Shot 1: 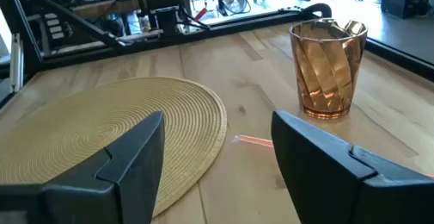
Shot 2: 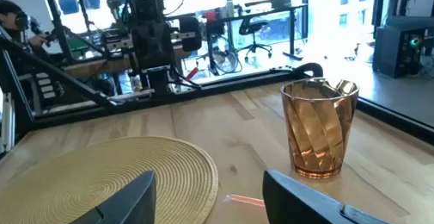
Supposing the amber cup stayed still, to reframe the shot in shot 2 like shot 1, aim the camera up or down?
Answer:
Down.
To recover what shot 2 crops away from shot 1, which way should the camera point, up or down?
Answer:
Down.
